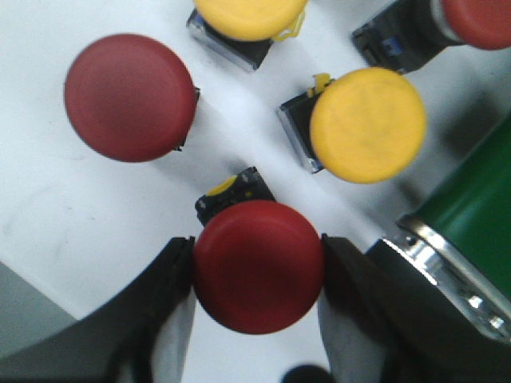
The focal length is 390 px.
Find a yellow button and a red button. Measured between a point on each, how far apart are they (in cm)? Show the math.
Yellow button: at (368, 120), depth ~ 12.9 cm
Red button: at (130, 91), depth ~ 11.9 cm
Gap in the image plane ~ 7.5 cm
Depth gap = 12.9 - 11.9 = 1.0 cm
Straight-line distance = sqrt(gap in the image plane**2 + depth gap**2) = sqrt(7.5**2 + 1.0**2) = 7.6 cm
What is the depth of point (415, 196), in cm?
21.4
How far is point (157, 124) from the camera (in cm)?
12.1
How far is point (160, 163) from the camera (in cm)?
19.7
